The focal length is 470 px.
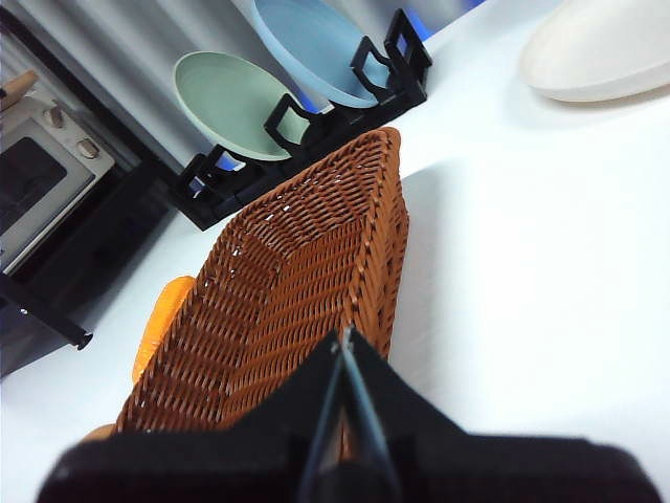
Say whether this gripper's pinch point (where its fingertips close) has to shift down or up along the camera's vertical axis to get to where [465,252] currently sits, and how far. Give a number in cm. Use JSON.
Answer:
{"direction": "up", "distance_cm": 2.8}

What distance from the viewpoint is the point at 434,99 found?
1.767 feet

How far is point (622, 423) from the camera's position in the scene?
0.19 m

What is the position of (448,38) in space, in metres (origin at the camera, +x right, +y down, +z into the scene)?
(0.147, -0.296, 0.664)

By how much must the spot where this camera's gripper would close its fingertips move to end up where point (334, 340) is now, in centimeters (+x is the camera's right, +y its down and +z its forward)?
(-0.3, -0.7, -0.5)

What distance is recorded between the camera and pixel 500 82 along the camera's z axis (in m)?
0.46

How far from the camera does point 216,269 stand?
0.41 metres

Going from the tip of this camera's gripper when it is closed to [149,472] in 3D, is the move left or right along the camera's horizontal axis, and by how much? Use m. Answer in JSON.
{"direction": "left", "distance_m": 0.022}

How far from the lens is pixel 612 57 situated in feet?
1.19

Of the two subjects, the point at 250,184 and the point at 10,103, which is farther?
the point at 10,103

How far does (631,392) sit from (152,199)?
0.98 m

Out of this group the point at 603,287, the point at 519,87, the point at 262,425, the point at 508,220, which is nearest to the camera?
the point at 262,425

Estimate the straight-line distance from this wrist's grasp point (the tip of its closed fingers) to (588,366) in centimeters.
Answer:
14.1

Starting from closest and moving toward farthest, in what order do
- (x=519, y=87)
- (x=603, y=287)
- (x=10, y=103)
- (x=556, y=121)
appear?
1. (x=603, y=287)
2. (x=556, y=121)
3. (x=519, y=87)
4. (x=10, y=103)

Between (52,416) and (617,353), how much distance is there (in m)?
0.61

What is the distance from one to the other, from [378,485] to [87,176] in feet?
3.14

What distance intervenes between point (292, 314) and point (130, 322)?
0.37 m

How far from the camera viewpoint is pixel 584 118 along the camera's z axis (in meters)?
0.34

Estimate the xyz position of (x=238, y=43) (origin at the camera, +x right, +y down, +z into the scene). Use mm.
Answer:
(-176, -347, 796)

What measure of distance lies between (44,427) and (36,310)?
16.8cm

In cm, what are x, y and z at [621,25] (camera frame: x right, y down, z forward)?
(22.6, -18.2, 38.3)

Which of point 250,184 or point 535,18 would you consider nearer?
point 535,18

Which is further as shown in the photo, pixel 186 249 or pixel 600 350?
pixel 186 249

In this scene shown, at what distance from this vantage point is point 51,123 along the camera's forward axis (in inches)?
33.91

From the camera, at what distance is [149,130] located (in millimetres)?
912

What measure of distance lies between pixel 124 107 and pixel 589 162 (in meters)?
0.84

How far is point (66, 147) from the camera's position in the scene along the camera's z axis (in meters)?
0.87
